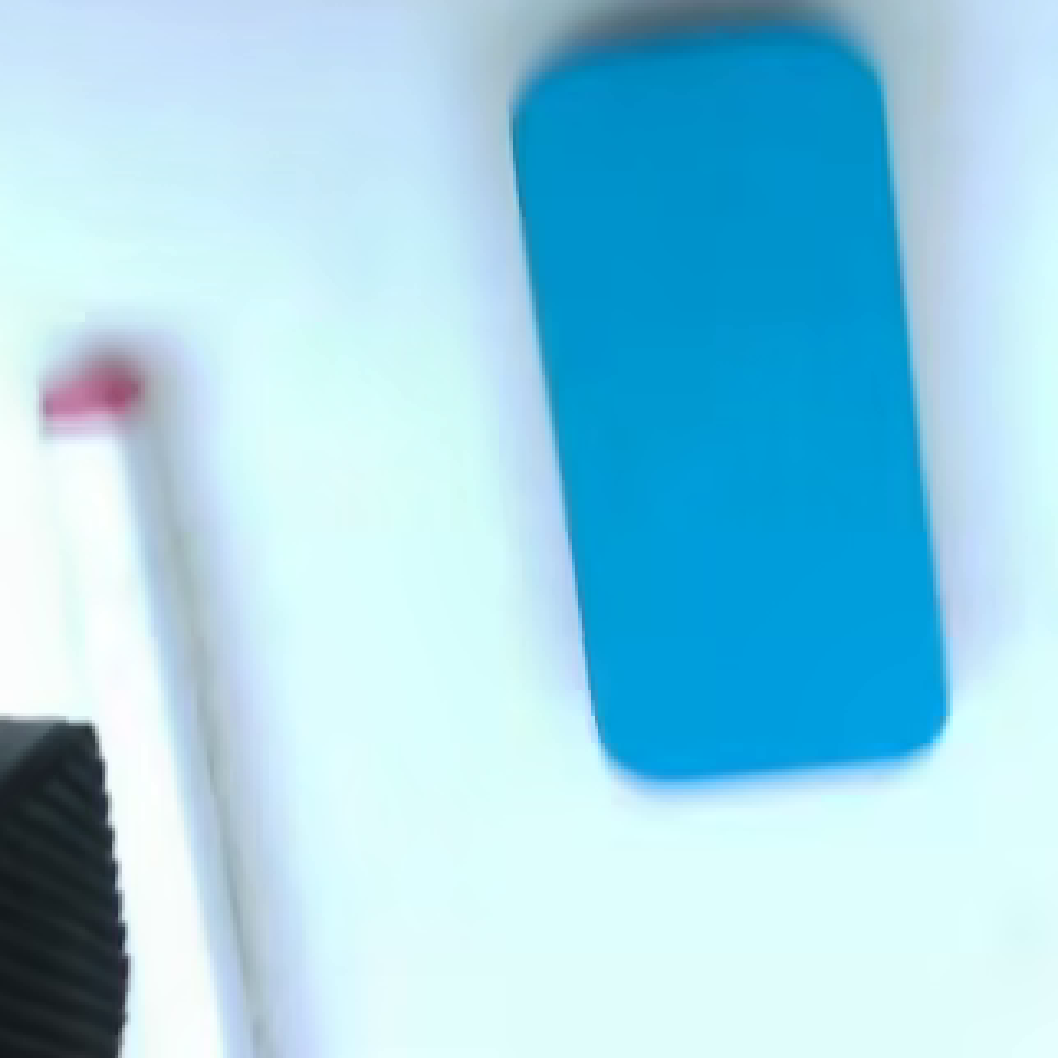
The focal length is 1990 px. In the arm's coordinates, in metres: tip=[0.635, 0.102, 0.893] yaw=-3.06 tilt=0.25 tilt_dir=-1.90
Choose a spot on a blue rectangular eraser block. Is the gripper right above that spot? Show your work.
Blue rectangular eraser block: pixel (724, 412)
Going straight down, the gripper lands at: (650, 324)
Gap right in the image ≈ 0.009 m
Gap up in the image ≈ -0.012 m
Image right, in the arm's axes = (cos(yaw), sin(yaw)) = (cos(-3.06), sin(-3.06)) = (-0.997, -0.082)
Image up, in the arm's axes = (-sin(yaw), cos(yaw)) = (0.082, -0.997)
Move = gap right × image right + gap up × image up = 0.009 × (-0.997, -0.082) + (-0.012) × (0.082, -0.997) = (-0.010, 0.011) m
Target = tip + move = (0.635, 0.102) + (-0.010, 0.011) = (0.625, 0.113) m
Length of the move = √((-0.010)² + 0.011²) = 0.015 m
Lined up (within 0.02 m)? 0.015 < 0.02, so yes
